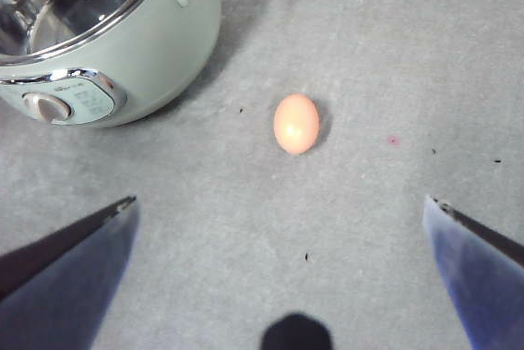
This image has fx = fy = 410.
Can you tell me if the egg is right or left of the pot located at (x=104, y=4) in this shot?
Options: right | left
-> right
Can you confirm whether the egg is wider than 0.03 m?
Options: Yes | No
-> Yes
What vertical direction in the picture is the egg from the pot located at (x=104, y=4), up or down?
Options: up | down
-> down
